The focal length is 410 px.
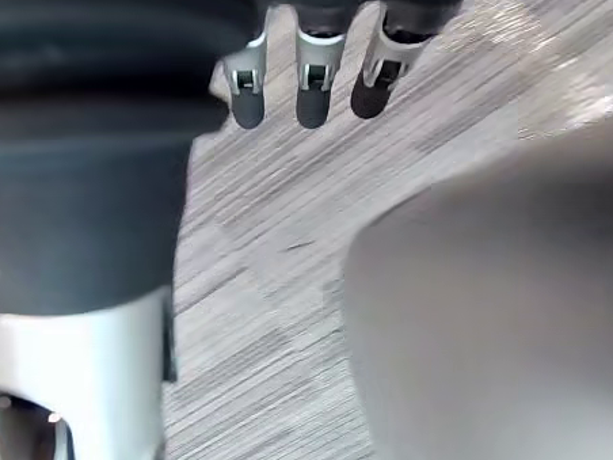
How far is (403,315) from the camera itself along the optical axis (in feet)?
0.45

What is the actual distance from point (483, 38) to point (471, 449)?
1.742ft

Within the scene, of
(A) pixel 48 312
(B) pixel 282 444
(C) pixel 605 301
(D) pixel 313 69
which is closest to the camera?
(A) pixel 48 312

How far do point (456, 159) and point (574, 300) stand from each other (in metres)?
0.44

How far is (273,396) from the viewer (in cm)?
53.7

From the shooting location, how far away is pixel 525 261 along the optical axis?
11.2cm

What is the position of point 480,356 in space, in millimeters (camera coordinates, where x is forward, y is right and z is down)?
(113, 44, 32)

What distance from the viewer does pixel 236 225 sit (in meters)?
0.57

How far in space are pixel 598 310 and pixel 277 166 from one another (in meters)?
0.50

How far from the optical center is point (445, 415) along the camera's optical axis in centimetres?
12.4

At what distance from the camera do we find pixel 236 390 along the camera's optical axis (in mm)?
549

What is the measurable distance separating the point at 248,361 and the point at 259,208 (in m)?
0.21

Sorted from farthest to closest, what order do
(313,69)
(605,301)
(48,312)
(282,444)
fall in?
(282,444) > (313,69) > (605,301) > (48,312)

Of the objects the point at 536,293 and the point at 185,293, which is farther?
the point at 185,293

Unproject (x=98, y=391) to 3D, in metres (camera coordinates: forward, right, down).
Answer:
(0.063, -0.034, 0.027)

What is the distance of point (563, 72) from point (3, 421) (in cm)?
59.5

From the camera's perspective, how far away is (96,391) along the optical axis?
0.208 feet

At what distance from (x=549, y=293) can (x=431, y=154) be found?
0.44 metres

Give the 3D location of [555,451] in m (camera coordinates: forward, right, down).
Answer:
(0.100, 0.055, 0.049)

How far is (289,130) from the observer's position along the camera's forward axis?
572 mm

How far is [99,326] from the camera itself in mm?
61

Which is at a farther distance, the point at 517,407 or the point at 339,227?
the point at 339,227

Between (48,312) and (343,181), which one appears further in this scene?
(343,181)
